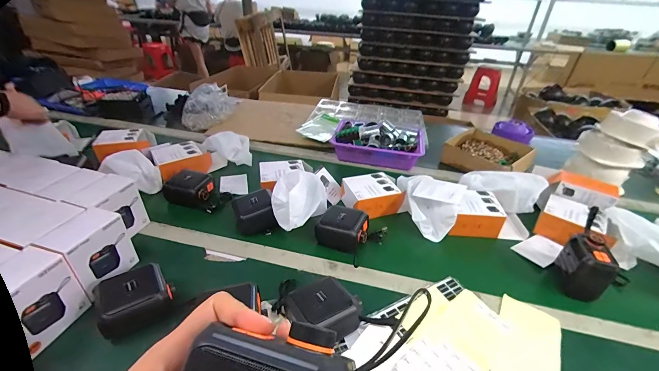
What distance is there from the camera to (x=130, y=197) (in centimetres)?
59.4

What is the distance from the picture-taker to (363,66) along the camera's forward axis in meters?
2.53

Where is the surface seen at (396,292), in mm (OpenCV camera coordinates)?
(118, 188, 531)

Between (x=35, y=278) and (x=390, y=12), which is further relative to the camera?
(x=390, y=12)

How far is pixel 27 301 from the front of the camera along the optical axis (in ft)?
1.30

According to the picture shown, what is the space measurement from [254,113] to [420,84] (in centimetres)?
174.2

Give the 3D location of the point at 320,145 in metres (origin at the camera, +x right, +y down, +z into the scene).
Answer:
(-0.029, -0.135, 1.018)

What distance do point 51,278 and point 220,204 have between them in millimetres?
351

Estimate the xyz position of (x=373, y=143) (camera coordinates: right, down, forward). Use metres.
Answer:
(0.131, -0.125, 0.895)

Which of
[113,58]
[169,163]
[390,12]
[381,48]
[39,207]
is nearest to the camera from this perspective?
[39,207]

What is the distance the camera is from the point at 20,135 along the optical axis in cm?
75.2

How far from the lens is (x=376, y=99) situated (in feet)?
8.52

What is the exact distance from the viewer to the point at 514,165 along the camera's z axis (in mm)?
824

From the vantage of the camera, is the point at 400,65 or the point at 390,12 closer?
the point at 390,12

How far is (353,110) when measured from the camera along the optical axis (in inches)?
51.22

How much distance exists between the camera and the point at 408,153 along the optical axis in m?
0.86

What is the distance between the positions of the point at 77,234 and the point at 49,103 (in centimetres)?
98.2

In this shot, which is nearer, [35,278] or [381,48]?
[35,278]

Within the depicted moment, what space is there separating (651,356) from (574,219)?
27.3 cm

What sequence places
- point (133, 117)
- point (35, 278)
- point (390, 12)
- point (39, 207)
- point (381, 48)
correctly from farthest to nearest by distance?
1. point (381, 48)
2. point (390, 12)
3. point (133, 117)
4. point (39, 207)
5. point (35, 278)

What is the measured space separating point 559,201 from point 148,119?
1.35 metres

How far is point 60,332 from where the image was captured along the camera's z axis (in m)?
0.45

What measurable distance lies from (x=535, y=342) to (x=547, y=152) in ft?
2.83
